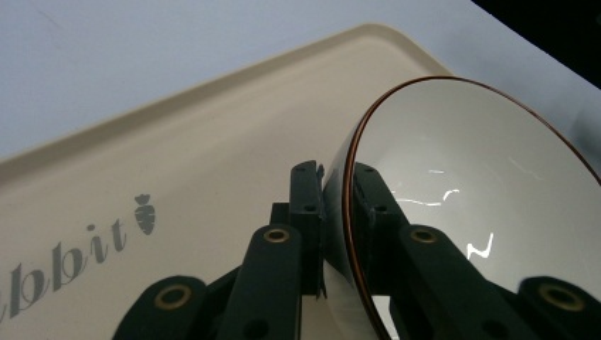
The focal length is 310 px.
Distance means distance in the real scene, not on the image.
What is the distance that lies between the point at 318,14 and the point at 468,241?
0.224 m

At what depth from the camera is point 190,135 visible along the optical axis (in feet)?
0.556

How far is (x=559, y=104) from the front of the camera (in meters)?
0.317

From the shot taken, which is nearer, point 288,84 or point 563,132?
point 288,84

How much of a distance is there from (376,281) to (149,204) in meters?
0.114

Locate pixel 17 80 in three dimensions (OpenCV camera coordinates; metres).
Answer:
(-0.149, -0.048, 0.161)

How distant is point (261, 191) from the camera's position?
0.165m

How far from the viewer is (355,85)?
234mm

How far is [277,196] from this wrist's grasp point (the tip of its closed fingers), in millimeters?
57

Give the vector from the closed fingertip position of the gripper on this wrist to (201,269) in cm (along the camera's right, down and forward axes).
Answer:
(-5.3, 3.7, 2.3)

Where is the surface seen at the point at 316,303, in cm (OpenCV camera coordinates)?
(0.7, 5.8, 13.3)

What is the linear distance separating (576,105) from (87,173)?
442 mm

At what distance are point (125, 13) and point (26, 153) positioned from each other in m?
0.127

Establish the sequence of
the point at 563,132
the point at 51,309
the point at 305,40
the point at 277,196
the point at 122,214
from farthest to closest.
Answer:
the point at 563,132, the point at 305,40, the point at 277,196, the point at 122,214, the point at 51,309

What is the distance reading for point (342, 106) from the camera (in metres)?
0.218

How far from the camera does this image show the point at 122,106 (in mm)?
170

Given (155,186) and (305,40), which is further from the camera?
(305,40)

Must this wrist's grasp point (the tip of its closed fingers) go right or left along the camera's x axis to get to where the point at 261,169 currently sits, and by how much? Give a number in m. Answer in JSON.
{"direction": "left", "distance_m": 0.031}

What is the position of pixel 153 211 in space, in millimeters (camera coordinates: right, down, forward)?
(-69, 19, 143)

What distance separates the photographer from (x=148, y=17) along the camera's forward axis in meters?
0.212

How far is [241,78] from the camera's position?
0.638 feet

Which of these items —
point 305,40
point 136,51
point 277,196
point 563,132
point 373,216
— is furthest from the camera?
point 563,132

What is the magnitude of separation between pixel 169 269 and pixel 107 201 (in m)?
0.043

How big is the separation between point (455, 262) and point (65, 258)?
142 mm

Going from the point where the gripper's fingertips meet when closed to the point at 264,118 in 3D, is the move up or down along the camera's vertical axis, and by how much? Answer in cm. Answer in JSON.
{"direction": "up", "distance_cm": 4.0}

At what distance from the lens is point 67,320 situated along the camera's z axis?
11.4 centimetres

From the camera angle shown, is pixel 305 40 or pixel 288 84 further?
pixel 305 40
